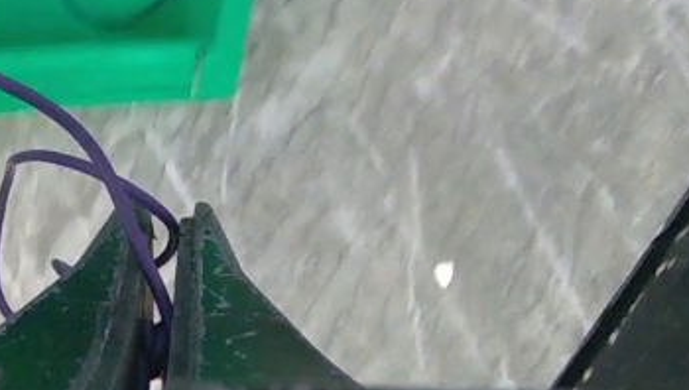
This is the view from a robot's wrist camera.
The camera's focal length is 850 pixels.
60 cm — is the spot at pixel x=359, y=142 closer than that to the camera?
Yes.
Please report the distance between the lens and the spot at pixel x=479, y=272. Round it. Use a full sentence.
From the lens, the spot at pixel x=479, y=272 is about 39 cm away.
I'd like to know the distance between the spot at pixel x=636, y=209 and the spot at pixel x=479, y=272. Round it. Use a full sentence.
Measured in 3D, the distance from the spot at pixel x=636, y=209 to the spot at pixel x=479, y=272 is 8 cm.
